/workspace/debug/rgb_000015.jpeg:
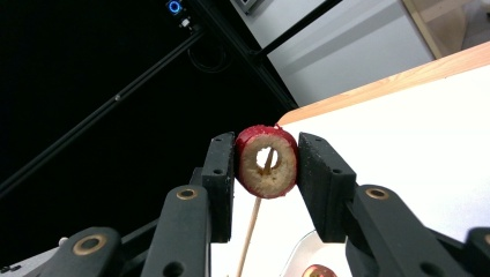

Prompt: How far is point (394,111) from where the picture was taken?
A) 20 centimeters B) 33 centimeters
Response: B)

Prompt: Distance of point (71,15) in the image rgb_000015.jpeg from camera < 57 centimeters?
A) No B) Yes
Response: A)

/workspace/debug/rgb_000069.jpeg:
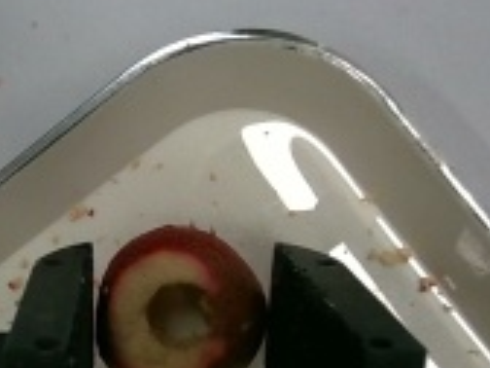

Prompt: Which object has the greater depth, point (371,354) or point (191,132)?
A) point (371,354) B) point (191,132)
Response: B)

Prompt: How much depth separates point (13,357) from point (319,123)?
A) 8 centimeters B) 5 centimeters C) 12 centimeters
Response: B)

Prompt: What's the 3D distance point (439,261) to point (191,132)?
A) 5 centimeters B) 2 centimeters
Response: A)

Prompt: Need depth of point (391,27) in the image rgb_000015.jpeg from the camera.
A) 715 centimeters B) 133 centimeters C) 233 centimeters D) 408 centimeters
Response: B)

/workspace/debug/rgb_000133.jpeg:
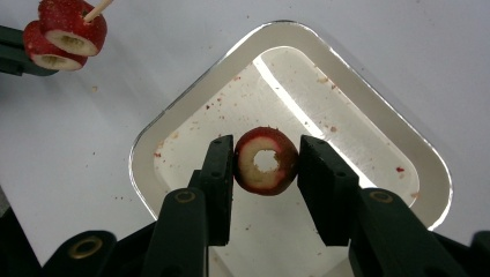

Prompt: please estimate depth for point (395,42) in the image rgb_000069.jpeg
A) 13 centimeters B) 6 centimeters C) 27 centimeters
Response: A)

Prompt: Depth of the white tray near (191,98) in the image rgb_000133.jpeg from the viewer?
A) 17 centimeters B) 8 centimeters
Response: A)

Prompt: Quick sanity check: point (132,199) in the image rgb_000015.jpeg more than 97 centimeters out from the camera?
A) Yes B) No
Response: A)

